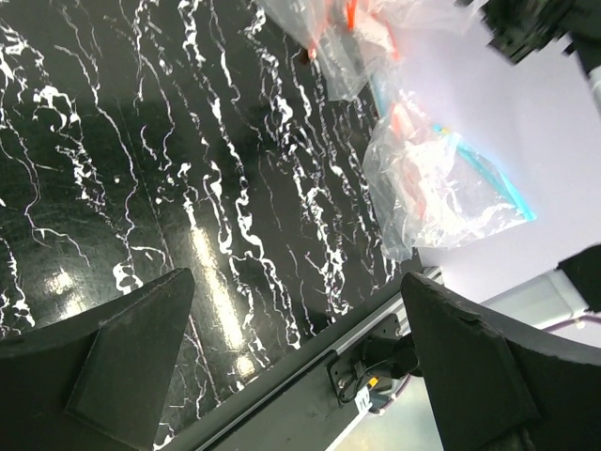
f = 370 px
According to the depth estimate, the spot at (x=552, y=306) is 411 millimeters from the camera.
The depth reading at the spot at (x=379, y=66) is 731 millimeters.
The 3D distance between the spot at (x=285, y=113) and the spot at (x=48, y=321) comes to 417 millimeters.
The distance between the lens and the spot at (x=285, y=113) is 578 millimeters.
